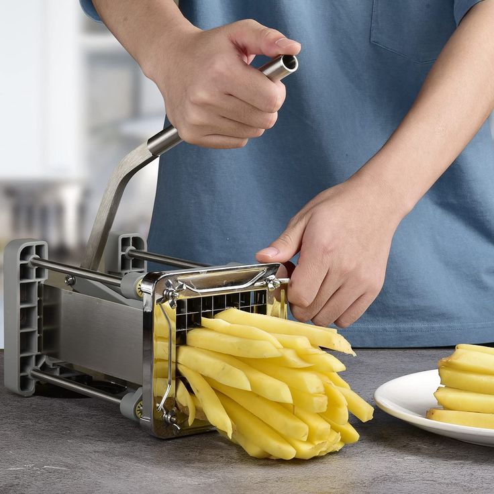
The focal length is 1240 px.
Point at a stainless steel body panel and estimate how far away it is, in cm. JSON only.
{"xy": [95, 334], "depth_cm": 104.1}
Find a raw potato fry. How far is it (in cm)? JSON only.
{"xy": [288, 329], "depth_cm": 95.2}
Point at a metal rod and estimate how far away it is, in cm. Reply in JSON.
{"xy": [147, 158], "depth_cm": 111.5}
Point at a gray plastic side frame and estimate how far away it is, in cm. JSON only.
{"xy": [22, 312], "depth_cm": 110.4}
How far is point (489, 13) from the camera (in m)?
1.209
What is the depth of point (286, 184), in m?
1.361
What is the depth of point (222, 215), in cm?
135.2
